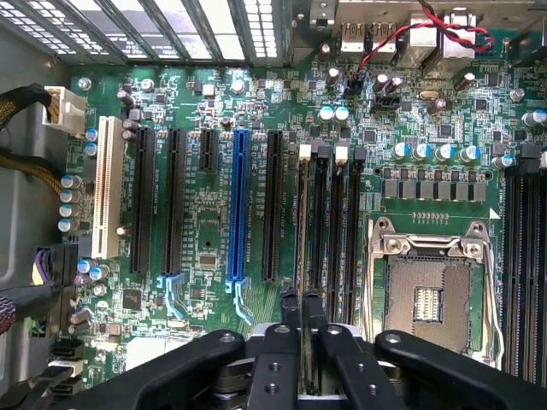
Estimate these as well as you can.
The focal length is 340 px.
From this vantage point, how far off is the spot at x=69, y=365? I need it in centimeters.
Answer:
around 20.6 cm
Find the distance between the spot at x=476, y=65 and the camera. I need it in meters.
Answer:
around 0.204 m
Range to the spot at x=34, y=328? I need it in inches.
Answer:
around 7.2 in
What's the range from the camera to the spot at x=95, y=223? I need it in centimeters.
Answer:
around 19.9 cm
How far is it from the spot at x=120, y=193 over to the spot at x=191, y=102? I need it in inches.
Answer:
around 2.9 in
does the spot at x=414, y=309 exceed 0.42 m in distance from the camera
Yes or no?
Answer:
no
